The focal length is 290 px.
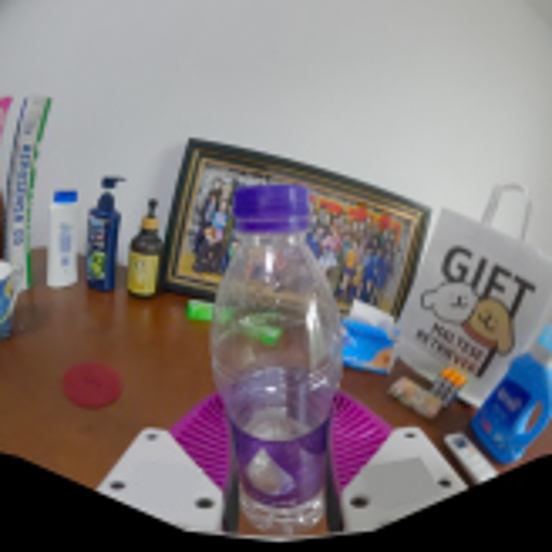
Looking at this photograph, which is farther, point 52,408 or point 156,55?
point 156,55

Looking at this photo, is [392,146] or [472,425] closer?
[472,425]

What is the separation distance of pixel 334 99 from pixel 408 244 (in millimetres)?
411

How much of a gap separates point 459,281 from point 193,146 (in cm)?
63.2

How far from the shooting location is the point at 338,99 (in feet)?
2.035

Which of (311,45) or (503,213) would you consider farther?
(503,213)

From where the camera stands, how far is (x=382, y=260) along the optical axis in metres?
0.696

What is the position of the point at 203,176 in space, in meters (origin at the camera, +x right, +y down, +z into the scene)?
(-0.161, -0.220, 0.615)

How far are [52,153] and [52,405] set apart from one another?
684 millimetres

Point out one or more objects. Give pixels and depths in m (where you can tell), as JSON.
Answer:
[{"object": "blue bottle", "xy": [523, 395]}, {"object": "white bottle", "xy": [62, 240], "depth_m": 0.479}, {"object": "clear plastic water bottle", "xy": [274, 338]}, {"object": "white GIFT bag", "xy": [476, 297], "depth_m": 0.486}, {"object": "brown wooden worktop", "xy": [38, 405]}, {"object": "dark pump bottle", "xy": [106, 244], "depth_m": 0.520}]

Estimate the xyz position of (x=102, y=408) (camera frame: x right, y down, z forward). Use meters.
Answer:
(-0.218, 0.167, 0.293)

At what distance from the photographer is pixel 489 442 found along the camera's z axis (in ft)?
1.104

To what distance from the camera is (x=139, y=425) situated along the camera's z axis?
0.962 ft

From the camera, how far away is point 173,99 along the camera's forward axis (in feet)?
1.920

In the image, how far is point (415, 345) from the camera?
0.586 metres

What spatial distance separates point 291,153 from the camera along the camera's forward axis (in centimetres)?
65.9

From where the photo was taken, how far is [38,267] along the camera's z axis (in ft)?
1.774

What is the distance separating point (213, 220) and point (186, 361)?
12.65 inches
